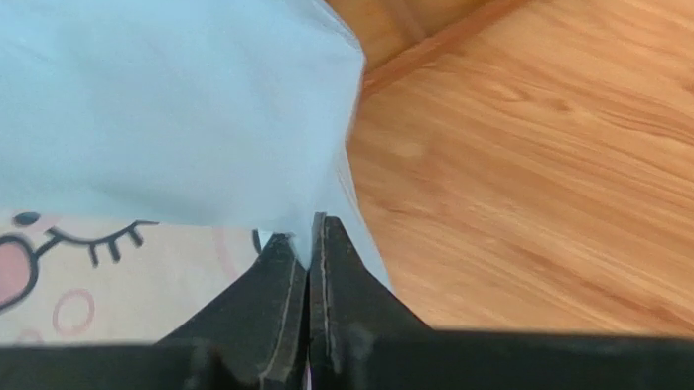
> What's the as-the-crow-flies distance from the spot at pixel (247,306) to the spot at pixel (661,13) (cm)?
48.9
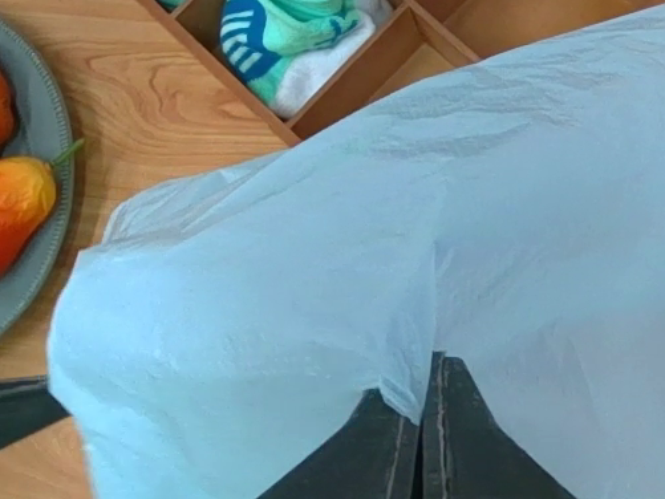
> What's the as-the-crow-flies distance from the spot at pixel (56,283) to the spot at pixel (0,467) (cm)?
10.2
